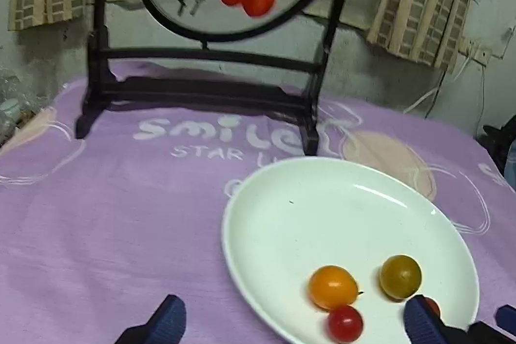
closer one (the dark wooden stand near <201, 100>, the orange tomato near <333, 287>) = orange tomato
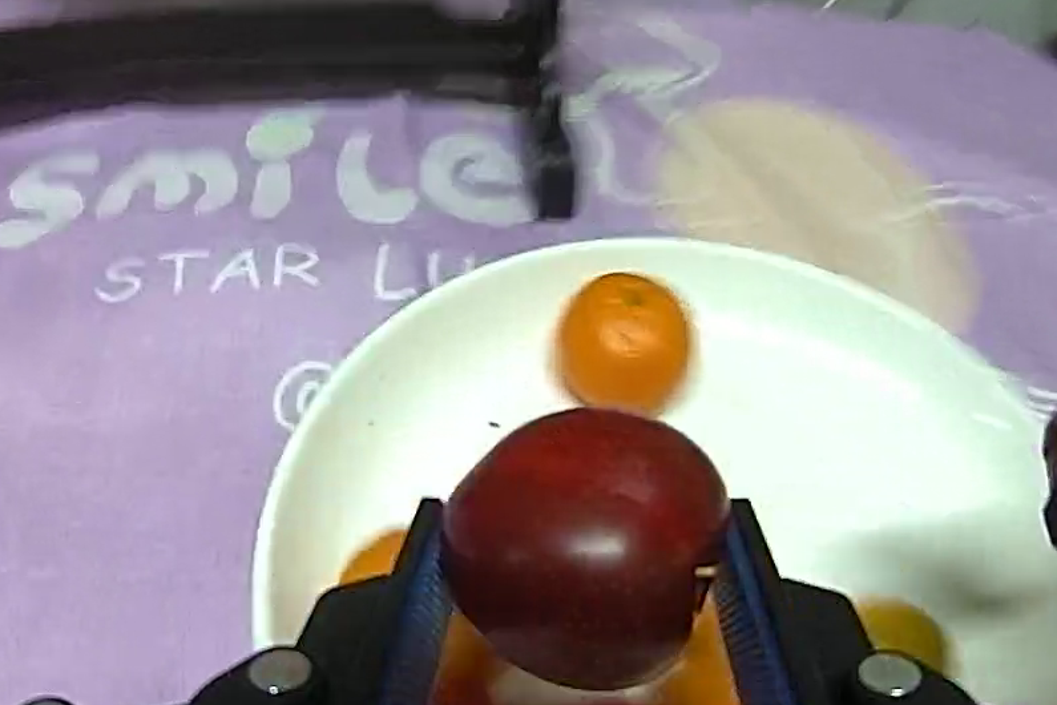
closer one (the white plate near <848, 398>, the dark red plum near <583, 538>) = dark red plum
